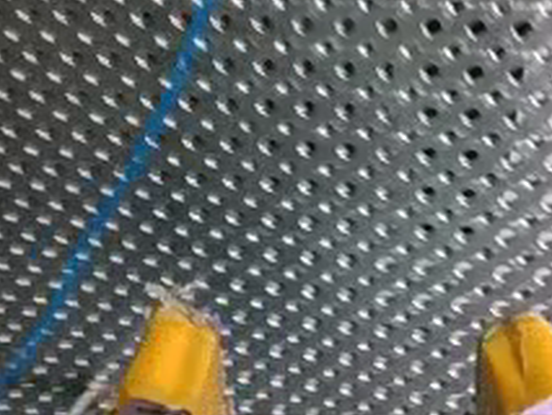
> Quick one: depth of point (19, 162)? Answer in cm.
43.8 cm
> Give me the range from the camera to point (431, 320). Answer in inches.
16.1 in
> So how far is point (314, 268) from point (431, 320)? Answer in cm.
6.8 cm
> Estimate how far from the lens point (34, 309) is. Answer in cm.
47.5 cm
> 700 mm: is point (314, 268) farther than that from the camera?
no
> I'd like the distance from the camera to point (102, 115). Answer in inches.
16.4 in
